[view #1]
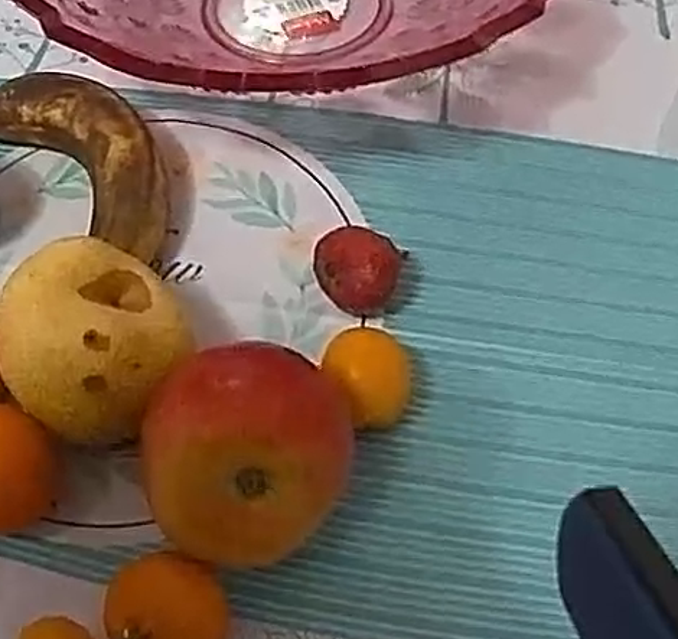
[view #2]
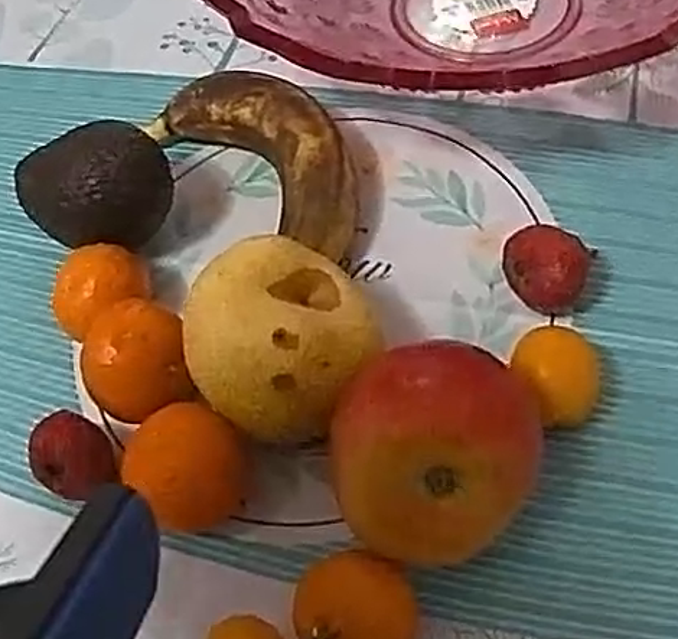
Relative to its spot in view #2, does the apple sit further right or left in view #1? left
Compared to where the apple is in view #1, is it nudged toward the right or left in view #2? right
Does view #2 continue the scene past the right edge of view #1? no
